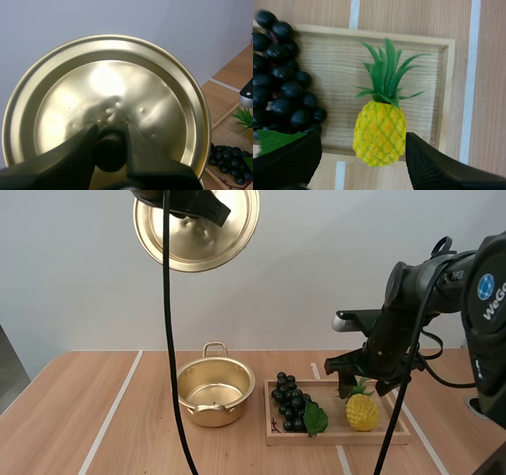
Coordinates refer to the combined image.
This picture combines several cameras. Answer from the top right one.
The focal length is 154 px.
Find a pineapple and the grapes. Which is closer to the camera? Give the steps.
Pineapple: at (379, 132), depth ≈ 14.2 cm
Grapes: at (283, 85), depth ≈ 16.2 cm
Depths: 14.2 < 16.2
Closer to the camera: pineapple
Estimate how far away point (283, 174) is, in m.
0.073
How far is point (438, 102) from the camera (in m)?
0.198
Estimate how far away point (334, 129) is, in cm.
20.2
